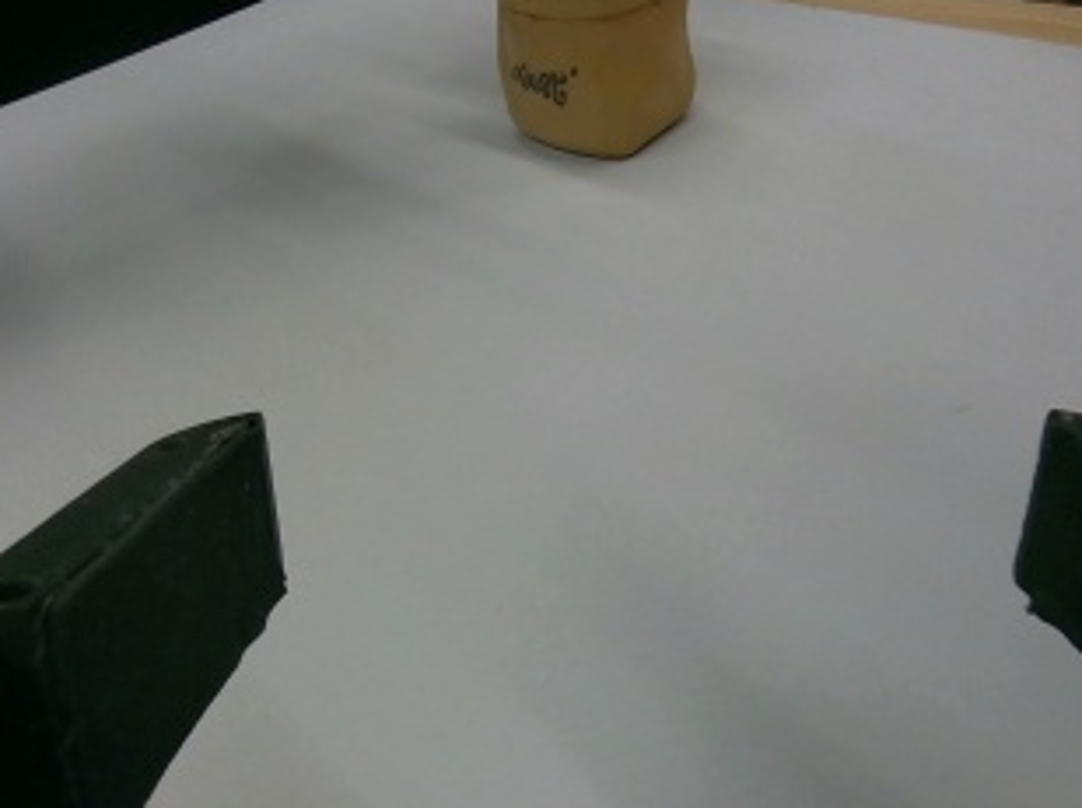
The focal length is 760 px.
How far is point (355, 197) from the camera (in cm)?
33.4
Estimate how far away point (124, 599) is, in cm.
6.3
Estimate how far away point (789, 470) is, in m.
0.192
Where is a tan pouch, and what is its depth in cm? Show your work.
Position in the image: (597, 68)
Edges: (502, 62), (691, 62)
Apparent size = 691 - 502 = 189 px
Real size: about 7.8 cm
Distance = focal length * real size / apparent size = 760 * 7.8 / 189 = 31.4 cm
